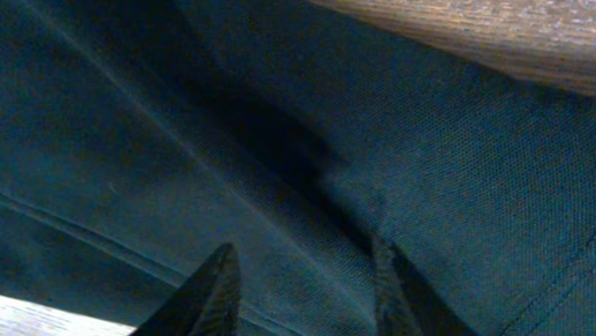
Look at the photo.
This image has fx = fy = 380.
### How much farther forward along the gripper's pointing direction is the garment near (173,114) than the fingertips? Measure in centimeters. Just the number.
5.1

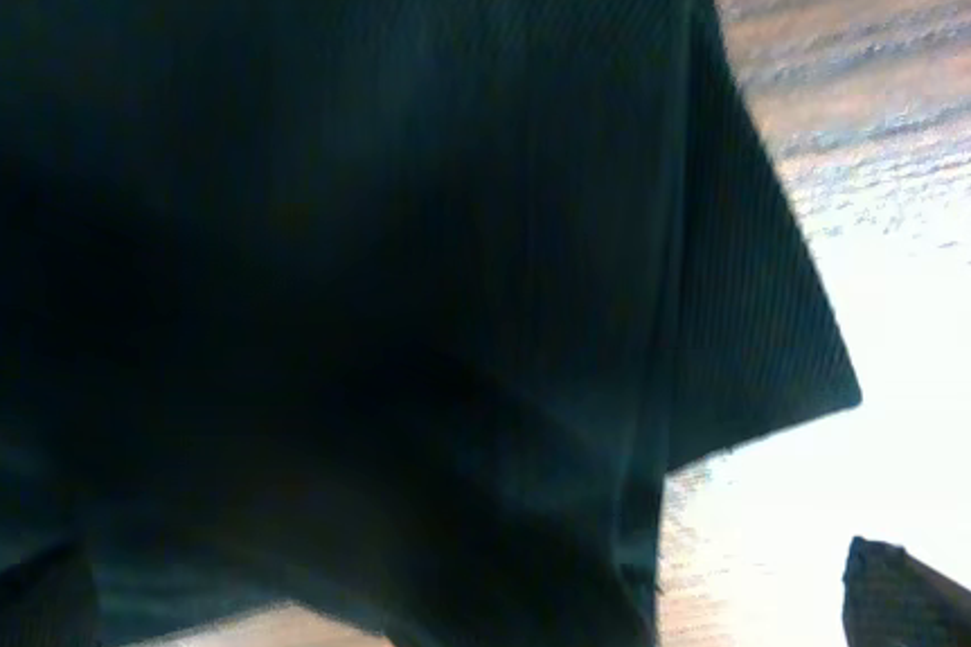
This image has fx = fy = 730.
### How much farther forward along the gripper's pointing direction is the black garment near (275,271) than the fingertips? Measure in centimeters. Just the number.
2.8

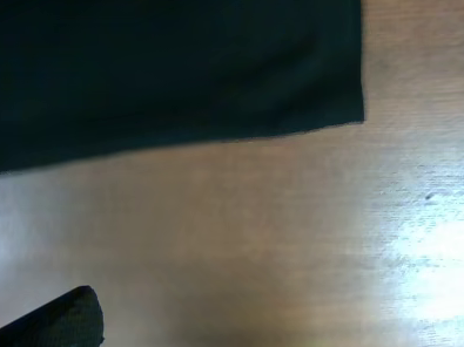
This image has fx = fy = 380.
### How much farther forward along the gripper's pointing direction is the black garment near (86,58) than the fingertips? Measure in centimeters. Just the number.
16.2

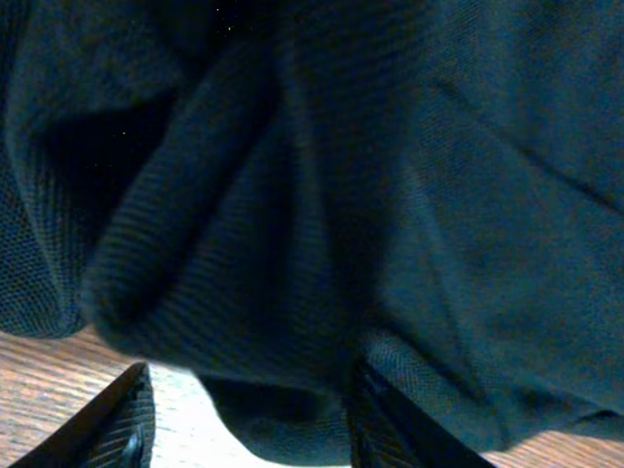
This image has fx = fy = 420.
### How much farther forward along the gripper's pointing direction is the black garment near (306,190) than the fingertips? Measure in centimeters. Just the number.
2.5

